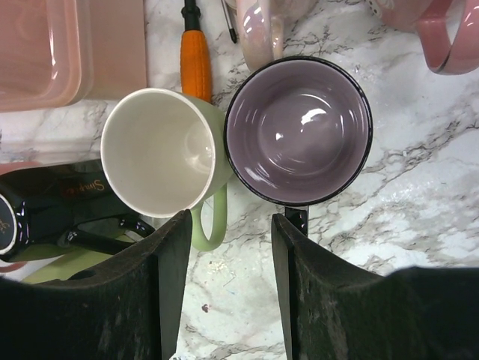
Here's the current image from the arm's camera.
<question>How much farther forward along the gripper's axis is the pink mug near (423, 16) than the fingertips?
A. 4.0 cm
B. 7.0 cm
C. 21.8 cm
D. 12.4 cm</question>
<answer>D</answer>
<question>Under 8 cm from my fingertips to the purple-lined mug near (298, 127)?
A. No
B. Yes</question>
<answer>A</answer>
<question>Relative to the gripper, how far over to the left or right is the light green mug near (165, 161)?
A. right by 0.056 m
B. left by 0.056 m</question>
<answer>B</answer>
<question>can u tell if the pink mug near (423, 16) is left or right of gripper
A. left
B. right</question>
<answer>B</answer>
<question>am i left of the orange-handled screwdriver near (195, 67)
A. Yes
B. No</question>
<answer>B</answer>
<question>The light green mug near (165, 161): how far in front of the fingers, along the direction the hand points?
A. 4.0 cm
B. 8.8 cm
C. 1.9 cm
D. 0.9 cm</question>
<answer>B</answer>
